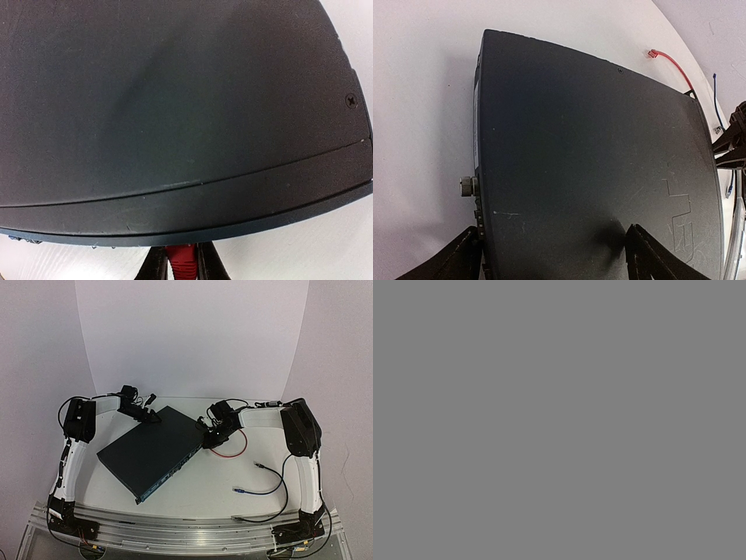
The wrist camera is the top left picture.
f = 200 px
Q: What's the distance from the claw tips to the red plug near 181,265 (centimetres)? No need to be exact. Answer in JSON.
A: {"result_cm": 2}
